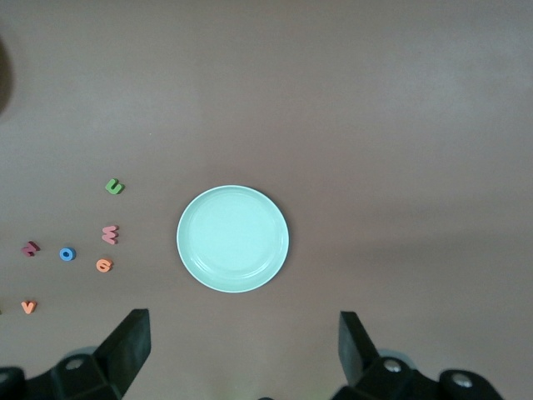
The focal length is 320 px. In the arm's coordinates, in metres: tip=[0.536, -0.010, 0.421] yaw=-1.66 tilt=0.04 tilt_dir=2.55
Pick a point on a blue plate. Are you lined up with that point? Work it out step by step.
Blue plate: at (231, 237)
Where the gripper would land: (264, 199)
Offset right in the picture ≈ -0.063 m
Offset up in the picture ≈ -0.072 m
Picture right, in the arm's axes = (cos(yaw), sin(yaw)) = (cos(-1.66), sin(-1.66)) = (-0.089, -0.996)
Picture up, in the arm's axes = (-sin(yaw), cos(yaw)) = (0.996, -0.089)
Move = offset right × picture right + offset up × picture up = -0.063 × (-0.089, -0.996) + (-0.072) × (0.996, -0.089) = (-0.066, 0.069) m
Goal = tip + move = (0.536, -0.010) + (-0.066, 0.069) = (0.470, 0.059) m
Distance to move = √((-0.066)² + 0.069²) = 0.095 m
Lined up (within 0.02 m)? 0.095 ≥ 0.02, so no
